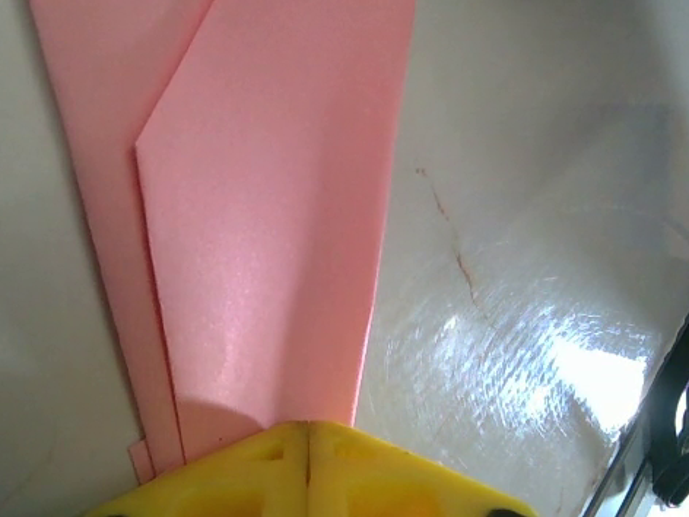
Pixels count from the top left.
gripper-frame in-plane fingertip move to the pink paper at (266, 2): 0.6 cm left, then 6.7 cm up
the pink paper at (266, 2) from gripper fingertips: 6.9 cm
